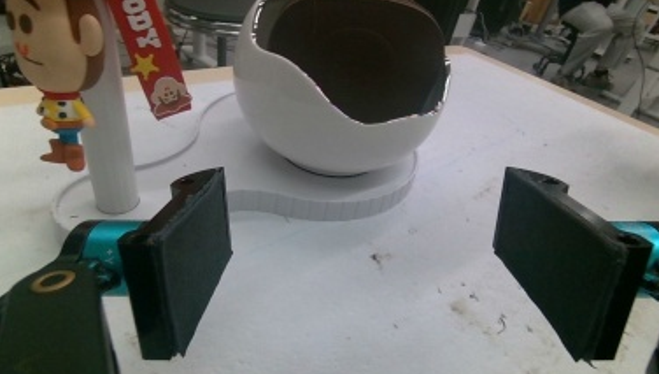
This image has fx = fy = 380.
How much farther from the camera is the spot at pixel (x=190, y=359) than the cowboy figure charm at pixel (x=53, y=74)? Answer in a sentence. The depth of the spot at pixel (x=190, y=359) exceeds that of the cowboy figure charm at pixel (x=53, y=74) by 38 mm.
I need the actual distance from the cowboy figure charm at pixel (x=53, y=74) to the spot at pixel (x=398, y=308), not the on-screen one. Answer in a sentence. Between the cowboy figure charm at pixel (x=53, y=74) and the spot at pixel (x=398, y=308), the distance is 173 mm.
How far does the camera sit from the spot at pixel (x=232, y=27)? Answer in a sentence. Relative to the camera, the spot at pixel (x=232, y=27) sits at a depth of 999 mm.
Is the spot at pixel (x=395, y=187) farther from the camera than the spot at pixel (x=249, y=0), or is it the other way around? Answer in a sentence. Comparing the spot at pixel (x=249, y=0) and the spot at pixel (x=395, y=187), the more distant object is the spot at pixel (x=249, y=0).
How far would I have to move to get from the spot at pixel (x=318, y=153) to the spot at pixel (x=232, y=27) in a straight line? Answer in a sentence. In the real scene, the spot at pixel (x=318, y=153) and the spot at pixel (x=232, y=27) are separated by 911 mm, point to point.
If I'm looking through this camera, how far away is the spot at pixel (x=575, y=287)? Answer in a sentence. The spot at pixel (x=575, y=287) lies at roughly 76 mm from the camera.
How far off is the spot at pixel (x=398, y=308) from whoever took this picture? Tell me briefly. The depth of the spot at pixel (x=398, y=308) is 195 mm.
